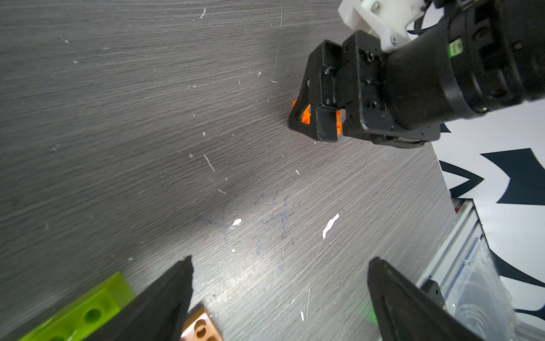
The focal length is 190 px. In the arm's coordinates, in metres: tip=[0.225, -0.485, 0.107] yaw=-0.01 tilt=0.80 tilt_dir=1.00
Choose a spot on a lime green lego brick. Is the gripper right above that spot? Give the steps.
Lime green lego brick: pixel (91, 310)
Where the gripper would land: (230, 242)
Error right in the image ≈ -0.082 m
Error up in the image ≈ -0.022 m
Image right, in the arm's axes = (cos(yaw), sin(yaw)) = (cos(-0.01), sin(-0.01)) = (1.000, -0.010)
Image up, in the arm's axes = (-sin(yaw), cos(yaw)) = (0.010, 1.000)
Move = error right · image right + error up · image up = -0.082 · (1.000, -0.010) + (-0.022) · (0.010, 1.000) = (-0.082, -0.021) m
New position = tip + move = (0.225, -0.485) + (-0.082, -0.021) = (0.143, -0.506) m
Length of the move = √((-0.082)² + (-0.021)²) = 0.085 m
Lined up (within 0.02 m)? 0.085 ≥ 0.02, so no
